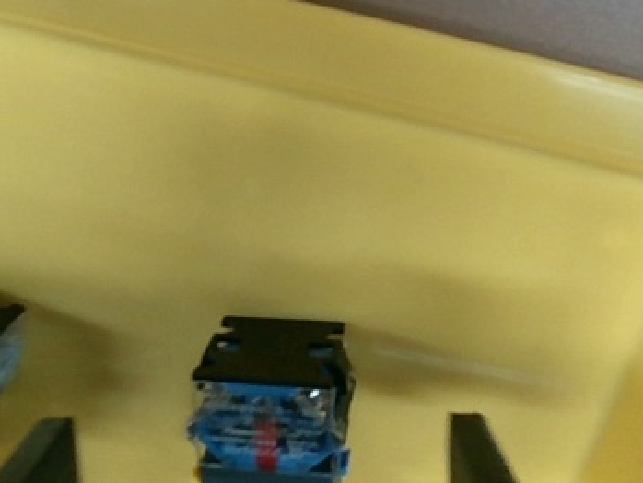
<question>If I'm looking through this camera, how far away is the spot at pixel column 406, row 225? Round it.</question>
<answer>17 cm</answer>
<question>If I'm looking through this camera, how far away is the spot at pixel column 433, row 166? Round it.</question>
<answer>17 cm</answer>
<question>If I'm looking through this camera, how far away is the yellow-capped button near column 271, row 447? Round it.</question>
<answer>17 cm</answer>
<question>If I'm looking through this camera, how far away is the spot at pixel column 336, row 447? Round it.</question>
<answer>17 cm</answer>
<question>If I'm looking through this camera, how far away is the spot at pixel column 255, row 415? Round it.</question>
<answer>17 cm</answer>
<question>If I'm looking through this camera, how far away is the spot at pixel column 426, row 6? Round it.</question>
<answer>15 cm</answer>
